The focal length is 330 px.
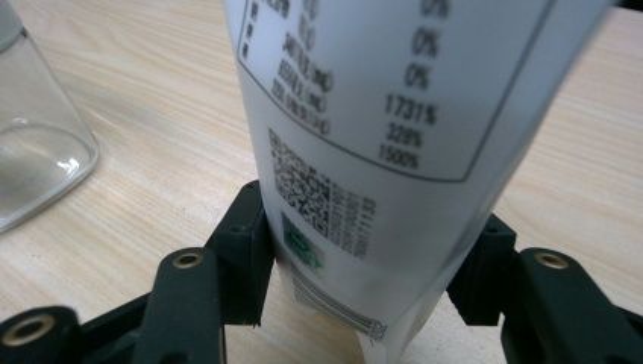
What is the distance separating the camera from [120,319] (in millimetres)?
63

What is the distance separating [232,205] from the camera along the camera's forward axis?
0.08 meters

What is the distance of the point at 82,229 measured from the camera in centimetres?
14.5

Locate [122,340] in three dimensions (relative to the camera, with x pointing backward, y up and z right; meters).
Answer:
(-0.062, -0.030, -0.038)

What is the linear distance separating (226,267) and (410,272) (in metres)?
0.04

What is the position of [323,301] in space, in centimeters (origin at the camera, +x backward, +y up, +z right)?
(-8.0, -2.9, 0.1)

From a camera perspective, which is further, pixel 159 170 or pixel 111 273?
pixel 159 170

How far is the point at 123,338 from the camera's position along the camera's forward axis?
6.3cm

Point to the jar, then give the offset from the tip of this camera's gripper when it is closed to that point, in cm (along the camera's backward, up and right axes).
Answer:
[37, 152], offset (-4.1, 2.0, -14.2)

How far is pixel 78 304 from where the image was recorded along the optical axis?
12.4 cm

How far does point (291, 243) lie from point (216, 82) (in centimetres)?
18.1

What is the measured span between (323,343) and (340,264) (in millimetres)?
67

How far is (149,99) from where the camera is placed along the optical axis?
0.21m

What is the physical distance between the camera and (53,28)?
26.5cm

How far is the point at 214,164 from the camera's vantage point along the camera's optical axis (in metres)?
0.17

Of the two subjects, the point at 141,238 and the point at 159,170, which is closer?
the point at 141,238

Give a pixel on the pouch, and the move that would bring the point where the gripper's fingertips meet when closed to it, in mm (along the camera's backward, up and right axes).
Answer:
[393, 114], offset (71, 15, 0)

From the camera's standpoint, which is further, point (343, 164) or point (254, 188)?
point (254, 188)

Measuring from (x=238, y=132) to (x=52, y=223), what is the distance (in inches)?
3.82
